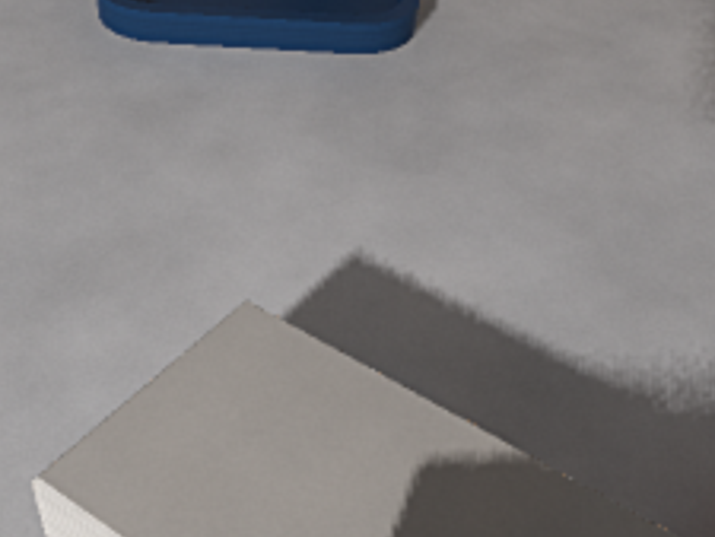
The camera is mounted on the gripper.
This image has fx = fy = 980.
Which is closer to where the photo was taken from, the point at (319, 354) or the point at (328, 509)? The point at (328, 509)
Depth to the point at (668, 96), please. 319 mm
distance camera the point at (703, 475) 204 mm
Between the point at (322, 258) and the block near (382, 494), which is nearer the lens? The block near (382, 494)
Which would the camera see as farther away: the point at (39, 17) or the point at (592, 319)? The point at (39, 17)
